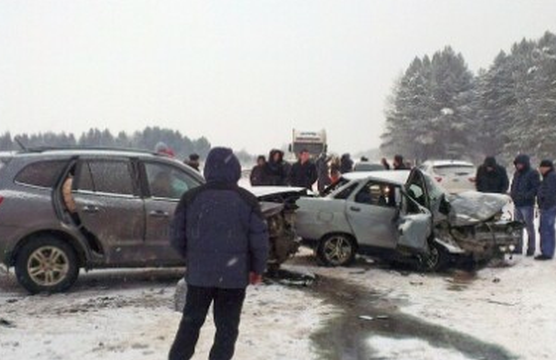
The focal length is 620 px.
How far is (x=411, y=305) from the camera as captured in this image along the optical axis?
8166mm

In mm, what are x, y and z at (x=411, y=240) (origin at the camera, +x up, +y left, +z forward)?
(-1005, -2203, 10215)

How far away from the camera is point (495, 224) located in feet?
35.5

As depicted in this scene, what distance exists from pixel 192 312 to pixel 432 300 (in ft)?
15.0

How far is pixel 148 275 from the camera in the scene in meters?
9.60

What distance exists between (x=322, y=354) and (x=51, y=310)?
342 cm

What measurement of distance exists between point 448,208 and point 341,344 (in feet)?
17.9

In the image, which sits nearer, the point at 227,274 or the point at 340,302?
the point at 227,274

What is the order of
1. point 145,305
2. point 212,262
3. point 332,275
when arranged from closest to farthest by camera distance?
point 212,262 < point 145,305 < point 332,275

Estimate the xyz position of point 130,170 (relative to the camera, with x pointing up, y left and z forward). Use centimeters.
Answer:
(13, 208, 870)

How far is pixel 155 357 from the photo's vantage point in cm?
563

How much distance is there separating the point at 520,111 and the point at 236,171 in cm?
5525

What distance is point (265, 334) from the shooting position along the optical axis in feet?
21.3

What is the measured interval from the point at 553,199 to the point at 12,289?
9149 millimetres

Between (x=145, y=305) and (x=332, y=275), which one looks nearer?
(x=145, y=305)

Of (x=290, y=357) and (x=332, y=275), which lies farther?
(x=332, y=275)

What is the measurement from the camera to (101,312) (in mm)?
7165

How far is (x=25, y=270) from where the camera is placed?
7.98m

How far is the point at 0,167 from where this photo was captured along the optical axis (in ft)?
26.9

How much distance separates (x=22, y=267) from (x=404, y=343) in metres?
4.94

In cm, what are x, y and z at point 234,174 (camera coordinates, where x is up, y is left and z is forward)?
(4, 35, 499)

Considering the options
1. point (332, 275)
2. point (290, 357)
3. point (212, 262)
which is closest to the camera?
point (212, 262)

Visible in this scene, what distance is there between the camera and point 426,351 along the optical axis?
6.02 meters
